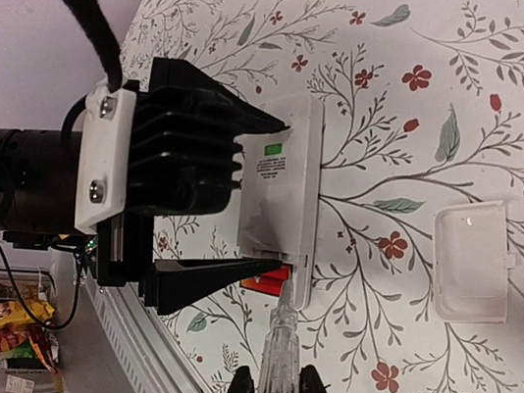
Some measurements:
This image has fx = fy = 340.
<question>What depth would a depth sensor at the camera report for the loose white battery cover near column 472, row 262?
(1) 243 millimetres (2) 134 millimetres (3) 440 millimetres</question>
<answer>2</answer>
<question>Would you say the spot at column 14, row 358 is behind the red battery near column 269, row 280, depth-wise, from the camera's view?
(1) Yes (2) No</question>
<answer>1</answer>
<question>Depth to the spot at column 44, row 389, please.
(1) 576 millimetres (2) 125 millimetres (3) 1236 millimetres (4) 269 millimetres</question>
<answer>1</answer>
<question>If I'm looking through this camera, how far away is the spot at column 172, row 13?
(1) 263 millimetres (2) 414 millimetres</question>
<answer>2</answer>
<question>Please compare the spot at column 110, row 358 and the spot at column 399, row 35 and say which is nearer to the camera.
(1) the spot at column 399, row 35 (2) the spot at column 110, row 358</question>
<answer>1</answer>
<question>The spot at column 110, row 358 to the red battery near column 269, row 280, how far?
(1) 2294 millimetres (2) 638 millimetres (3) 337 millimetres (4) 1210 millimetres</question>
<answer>3</answer>
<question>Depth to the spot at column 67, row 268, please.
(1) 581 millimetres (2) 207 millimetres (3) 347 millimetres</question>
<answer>1</answer>
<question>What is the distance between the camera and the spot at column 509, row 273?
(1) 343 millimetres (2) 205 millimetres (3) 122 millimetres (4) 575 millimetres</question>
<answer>3</answer>
